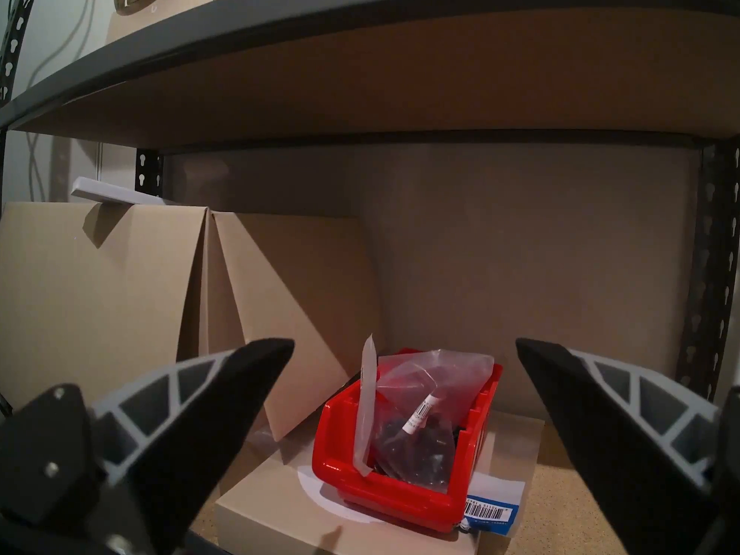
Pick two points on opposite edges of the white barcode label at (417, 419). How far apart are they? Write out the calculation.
True span ≈ 3.1 cm
Opposite edges: (407, 433), (436, 397)
Span in the image = sqrt((436 - 407)^2 + (433 - 397)^2) = 46 px
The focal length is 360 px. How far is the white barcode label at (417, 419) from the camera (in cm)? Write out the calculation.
Distance = focal length * true span / span in the image = 360 * 3.1 / 46 = 24.3 cm
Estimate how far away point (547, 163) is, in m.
0.436
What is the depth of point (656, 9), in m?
0.138
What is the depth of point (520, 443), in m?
0.331
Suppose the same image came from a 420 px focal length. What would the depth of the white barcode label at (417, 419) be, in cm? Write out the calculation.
Distance = focal length * true span / span in the image = 420 * 3.1 / 46 = 28.3 cm
